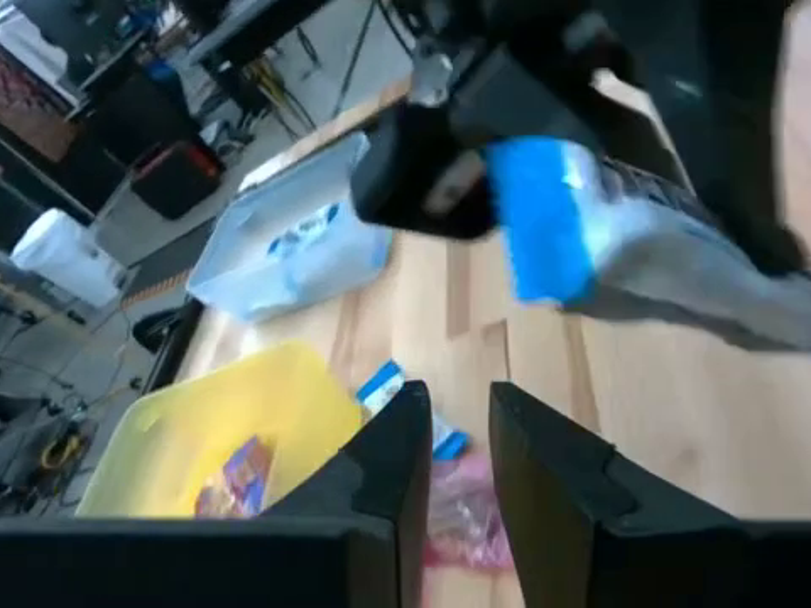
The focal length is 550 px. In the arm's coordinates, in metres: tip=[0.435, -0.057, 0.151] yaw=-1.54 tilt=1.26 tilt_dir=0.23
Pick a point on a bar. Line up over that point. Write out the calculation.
Bar: pixel (627, 254)
Where the gripper would land: below the picture
Gap right in the picture ~ 0.040 m
Gap up in the picture ~ 0.002 m
Picture right, in the arm's axes = (cos(yaw), sin(yaw)) = (cos(-1.54), sin(-1.54)) = (0.031, -1.000)
Picture up, in the arm's axes = (-sin(yaw), cos(yaw)) = (1.000, 0.031)
Move = gap right * picture right + gap up * picture up = 0.040 * (0.031, -1.000) + 0.002 * (1.000, 0.031) = (0.003, -0.040) m
New position = tip + move = (0.435, -0.057) + (0.003, -0.040) = (0.438, -0.097) m
Distance to move = sqrt(0.003**2 + (-0.040)**2) = 0.040 m
Lined up before the move (within 0.02 m)? 0.040 >= 0.02, so no
